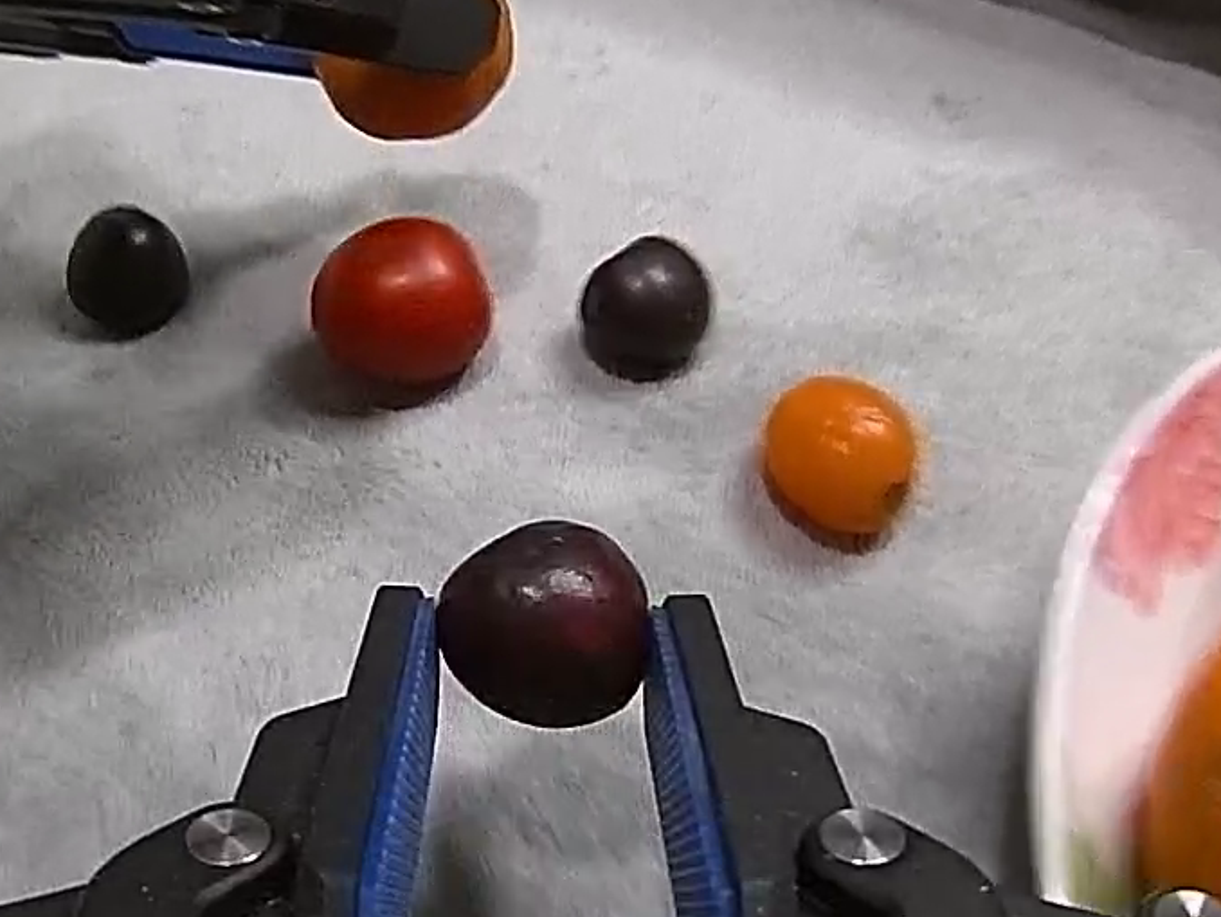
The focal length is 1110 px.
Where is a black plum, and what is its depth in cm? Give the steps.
Pixel: (126, 272)
Edge pixels: (128, 206), (128, 341)
Size in pixels = 341 − 206 = 135 px
Real size ≈ 2.8 cm
Depth = focal length × real size / size in pixels = 1110 × 2.8 / 135 = 23.0 cm
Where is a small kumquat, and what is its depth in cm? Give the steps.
Pixel: (841, 453)
Edge pixels: (769, 411), (906, 502)
Size in pixels = √((906 − 769)² + (502 − 411)²) = 164 px
Real size ≈ 2.7 cm
Depth = focal length × real size / size in pixels = 1110 × 2.7 / 164 = 18.3 cm
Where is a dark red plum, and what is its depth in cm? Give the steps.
Pixel: (544, 624)
Edge pixels: (542, 521), (542, 728)
Size in pixels = 728 − 521 = 207 px
Real size ≈ 2.3 cm
Depth = focal length × real size / size in pixels = 1110 × 2.3 / 207 = 12.3 cm
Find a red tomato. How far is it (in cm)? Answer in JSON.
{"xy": [400, 305], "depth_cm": 19.5}
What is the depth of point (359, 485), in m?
0.192
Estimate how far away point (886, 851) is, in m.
0.074
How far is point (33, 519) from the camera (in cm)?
18.9
